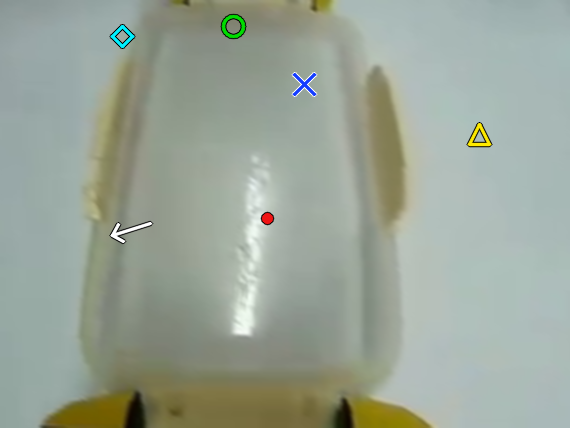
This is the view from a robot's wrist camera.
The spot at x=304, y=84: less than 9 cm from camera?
No.
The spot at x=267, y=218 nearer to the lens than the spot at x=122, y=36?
Yes.
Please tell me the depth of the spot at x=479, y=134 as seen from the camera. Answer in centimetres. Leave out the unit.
18.2
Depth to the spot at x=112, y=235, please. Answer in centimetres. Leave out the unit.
13.9
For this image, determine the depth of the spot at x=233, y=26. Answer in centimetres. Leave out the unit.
18.6
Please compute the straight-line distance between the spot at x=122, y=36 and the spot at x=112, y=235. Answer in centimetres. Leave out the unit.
11.0
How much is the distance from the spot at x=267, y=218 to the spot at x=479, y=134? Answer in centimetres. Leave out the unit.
12.0
